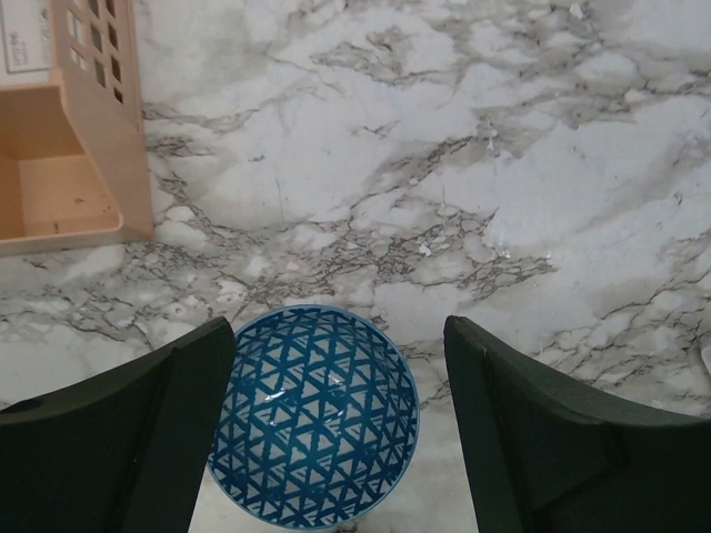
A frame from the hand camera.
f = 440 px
Estimate how far pixel (168,151) lies from pixel (99,514) in the physical scene. (in metres) Number only. -> 0.261
Is it more than 0.4 m from the camera to pixel (6,242)? Answer yes or no. -> No.
Along the viewing direction, how far away is pixel (584,369) (metres)? Number only. -> 0.294
I need to know which is nearer the camera, pixel (99,514) or pixel (101,355). -> pixel (99,514)
